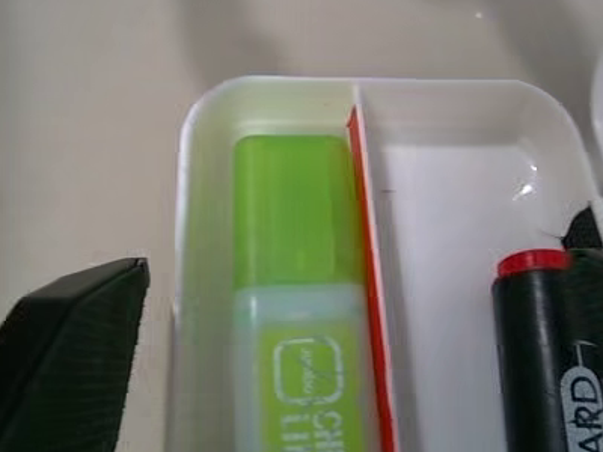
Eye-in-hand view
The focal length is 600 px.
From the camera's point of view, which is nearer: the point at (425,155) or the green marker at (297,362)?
The green marker at (297,362)
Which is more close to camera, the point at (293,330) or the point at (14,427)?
The point at (14,427)
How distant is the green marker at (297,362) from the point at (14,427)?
68 mm
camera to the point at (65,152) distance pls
161 mm
